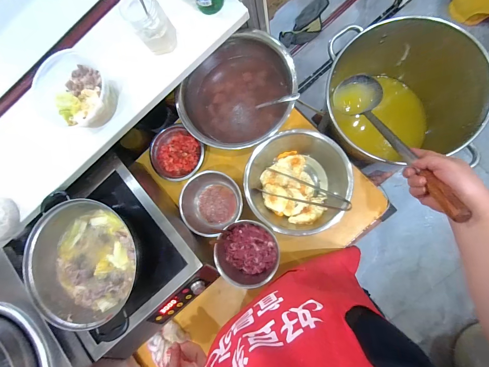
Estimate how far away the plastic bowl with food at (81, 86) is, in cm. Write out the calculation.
Opposite edges: (31, 90), (119, 90)
True span ≈ 19.5 cm
Apparent span = 119 − 31 = 88 px
Focal length ≈ 260 px
Distance = focal length × true span ÷ apparent span = 260 × 19.5 ÷ 88 = 57.6 cm
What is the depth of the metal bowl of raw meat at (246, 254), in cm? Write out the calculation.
Opposite edges: (246, 220), (246, 289)
True span ≈ 17.8 cm
Apparent span = 289 − 220 = 69 px
Distance = focal length × true span ÷ apparent span = 260 × 17.8 ÷ 69 = 67.1 cm
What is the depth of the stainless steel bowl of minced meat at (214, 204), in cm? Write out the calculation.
Opposite edges: (210, 170), (210, 237)
True span ≈ 18.8 cm
Apparent span = 237 − 170 = 67 px
Distance = focal length × true span ÷ apparent span = 260 × 18.8 ÷ 67 = 73.0 cm
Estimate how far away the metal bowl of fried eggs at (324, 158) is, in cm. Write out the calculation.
Opposite edges: (243, 182), (353, 182)
True span ≈ 28.5 cm
Apparent span = 353 − 243 = 110 px
Distance = focal length × true span ÷ apparent span = 260 × 28.5 ÷ 110 = 67.4 cm
